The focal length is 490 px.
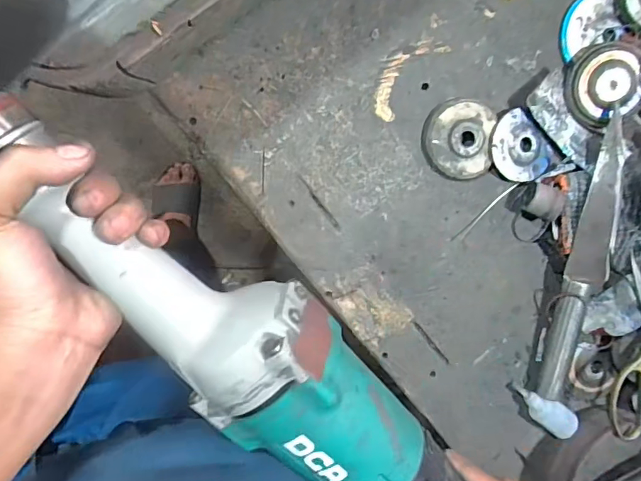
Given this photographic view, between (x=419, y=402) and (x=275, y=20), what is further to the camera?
(x=419, y=402)

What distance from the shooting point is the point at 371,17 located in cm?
48.3

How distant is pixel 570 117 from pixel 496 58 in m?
0.100

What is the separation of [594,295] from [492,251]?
12.6cm

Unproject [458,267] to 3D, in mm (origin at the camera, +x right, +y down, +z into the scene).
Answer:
(152, 30, 534)

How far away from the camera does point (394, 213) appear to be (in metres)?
0.517

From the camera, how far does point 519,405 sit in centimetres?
55.6

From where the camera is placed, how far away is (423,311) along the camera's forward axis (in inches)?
21.25

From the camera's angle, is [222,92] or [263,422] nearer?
[263,422]

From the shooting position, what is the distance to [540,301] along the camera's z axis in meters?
0.542

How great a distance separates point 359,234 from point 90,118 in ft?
3.449

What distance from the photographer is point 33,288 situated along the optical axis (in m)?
0.244

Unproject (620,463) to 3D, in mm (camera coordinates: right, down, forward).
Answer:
(336, 249, 528)

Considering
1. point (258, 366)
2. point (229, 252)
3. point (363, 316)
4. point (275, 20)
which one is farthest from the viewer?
point (229, 252)

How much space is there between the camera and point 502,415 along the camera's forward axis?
1.852 ft

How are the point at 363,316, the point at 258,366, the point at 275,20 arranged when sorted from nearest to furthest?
1. the point at 258,366
2. the point at 275,20
3. the point at 363,316

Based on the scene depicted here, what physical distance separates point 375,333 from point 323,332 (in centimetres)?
23.9

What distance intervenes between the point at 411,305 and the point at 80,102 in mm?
1117

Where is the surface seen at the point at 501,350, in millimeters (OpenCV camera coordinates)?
(207, 126, 550)

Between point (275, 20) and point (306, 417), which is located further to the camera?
point (275, 20)

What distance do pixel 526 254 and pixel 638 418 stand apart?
0.709ft

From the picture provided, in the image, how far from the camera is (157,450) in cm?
32.2

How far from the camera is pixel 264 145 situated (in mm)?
501
